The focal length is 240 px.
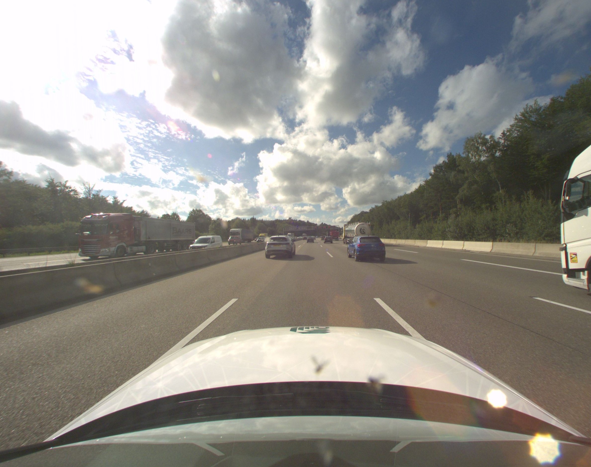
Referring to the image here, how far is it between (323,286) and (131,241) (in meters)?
21.8

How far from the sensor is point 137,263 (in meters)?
9.07

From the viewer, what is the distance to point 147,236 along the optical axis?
964 inches

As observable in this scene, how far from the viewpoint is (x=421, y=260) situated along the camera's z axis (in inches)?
559

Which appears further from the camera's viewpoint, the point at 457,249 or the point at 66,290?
the point at 457,249

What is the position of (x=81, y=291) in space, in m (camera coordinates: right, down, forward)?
(-5.72, 1.55, 6.75)

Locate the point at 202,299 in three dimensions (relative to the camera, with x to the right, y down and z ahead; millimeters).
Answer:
(-2249, 1597, 5995)

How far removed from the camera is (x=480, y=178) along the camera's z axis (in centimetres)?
4788

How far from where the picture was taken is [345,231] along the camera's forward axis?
46.7 metres

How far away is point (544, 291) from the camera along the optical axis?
603 centimetres

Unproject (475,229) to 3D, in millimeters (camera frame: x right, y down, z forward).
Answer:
(34135, -770, 43799)

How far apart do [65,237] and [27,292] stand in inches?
1563

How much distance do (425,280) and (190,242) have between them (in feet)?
102

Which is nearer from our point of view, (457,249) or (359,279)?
(359,279)

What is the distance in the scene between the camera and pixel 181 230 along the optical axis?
30669mm

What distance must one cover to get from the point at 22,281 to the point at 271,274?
6726mm

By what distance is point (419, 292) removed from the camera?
6.16m

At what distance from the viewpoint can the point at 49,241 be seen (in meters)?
33.5

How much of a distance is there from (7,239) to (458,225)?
67703 mm

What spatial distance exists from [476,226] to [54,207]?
8289cm

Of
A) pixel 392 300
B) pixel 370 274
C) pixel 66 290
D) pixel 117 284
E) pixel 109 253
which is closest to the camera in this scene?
pixel 392 300

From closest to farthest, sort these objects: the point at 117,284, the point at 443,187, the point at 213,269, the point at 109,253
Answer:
the point at 117,284 < the point at 213,269 < the point at 109,253 < the point at 443,187

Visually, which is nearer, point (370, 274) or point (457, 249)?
point (370, 274)
